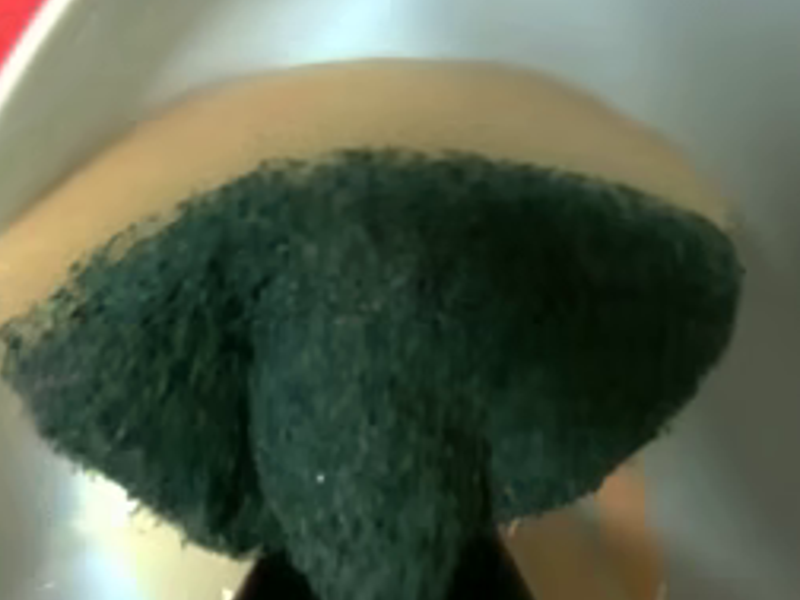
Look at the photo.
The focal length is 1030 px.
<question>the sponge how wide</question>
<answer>about 4.9 centimetres</answer>
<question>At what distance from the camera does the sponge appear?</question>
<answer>about 7.5 centimetres</answer>
